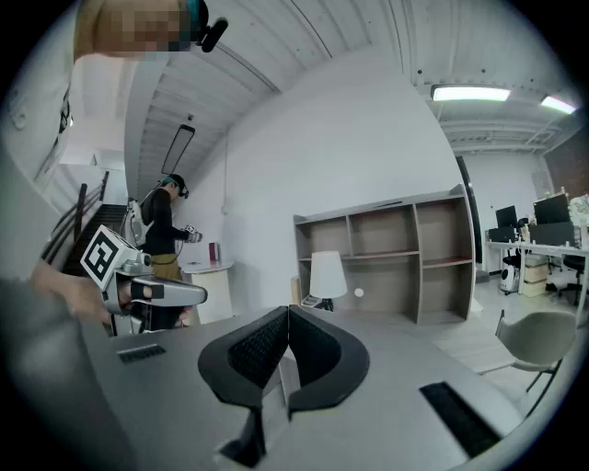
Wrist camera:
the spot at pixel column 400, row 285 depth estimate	61.3 centimeters
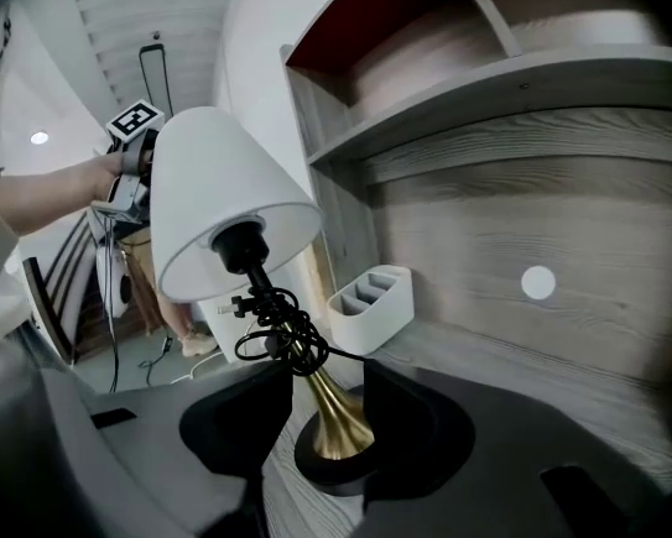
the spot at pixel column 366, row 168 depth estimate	35.1 centimeters
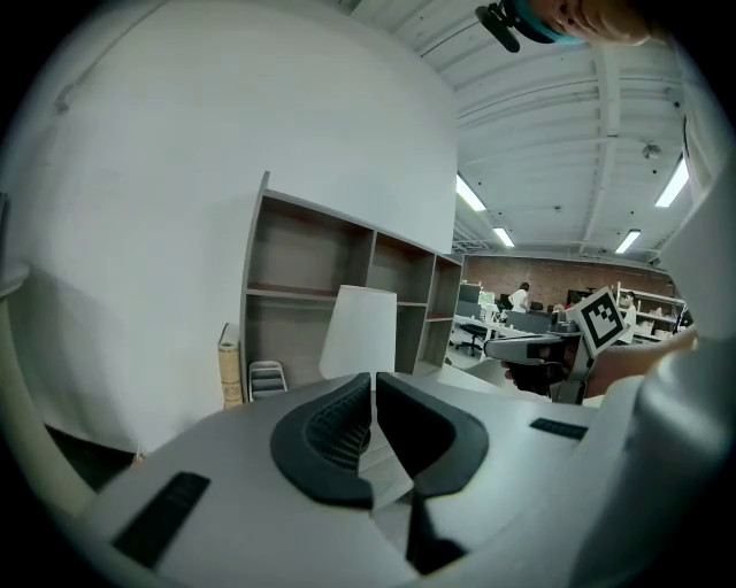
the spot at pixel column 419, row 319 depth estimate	71.0 centimeters
